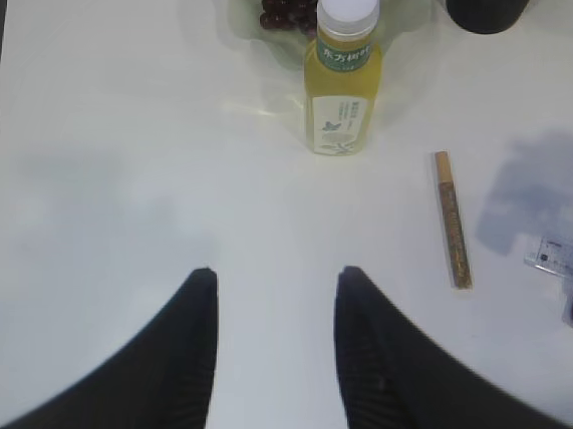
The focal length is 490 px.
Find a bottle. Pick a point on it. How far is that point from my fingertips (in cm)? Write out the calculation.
Where the fingertips would meet: pixel (275, 301), depth ≈ 12.0 cm
Bottle: pixel (342, 63), depth ≈ 35.6 cm
Forward = object depth - fingertip depth = 35.6 - 12.0 = 23.6 cm
Right of the fingertips ≈ 5.3 cm
Down from the fingertips ≈ -11.0 cm
Total distance = √(forward² + right² + down²) = √(23.6² + 5.3² + (-11.0)²) = 26.6 cm
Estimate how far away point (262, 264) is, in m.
0.465
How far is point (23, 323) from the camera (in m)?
0.466
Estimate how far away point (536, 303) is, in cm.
43.3
